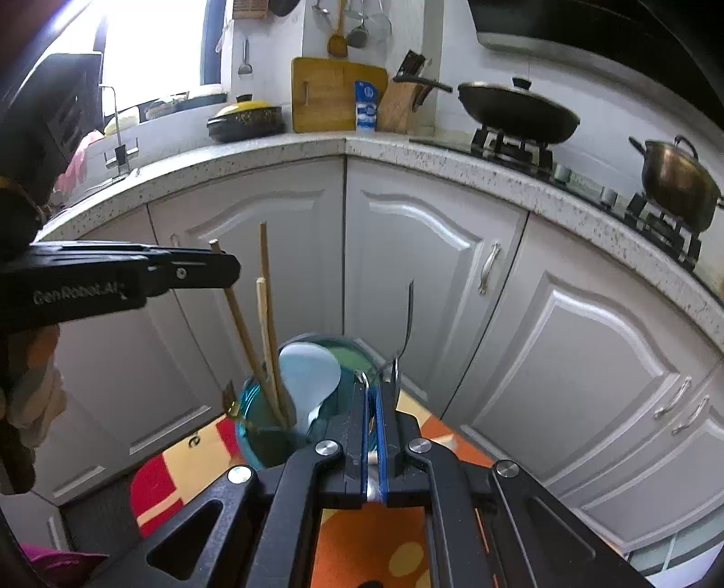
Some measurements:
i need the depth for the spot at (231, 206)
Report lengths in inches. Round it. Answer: Roughly 19 inches.
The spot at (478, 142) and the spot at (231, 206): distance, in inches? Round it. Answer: Roughly 26 inches.
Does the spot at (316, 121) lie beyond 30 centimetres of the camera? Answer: Yes.
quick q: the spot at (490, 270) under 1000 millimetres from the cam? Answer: Yes.
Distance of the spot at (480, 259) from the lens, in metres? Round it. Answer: Roughly 0.48 metres.
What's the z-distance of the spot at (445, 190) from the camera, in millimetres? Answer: Roughly 459 millimetres.
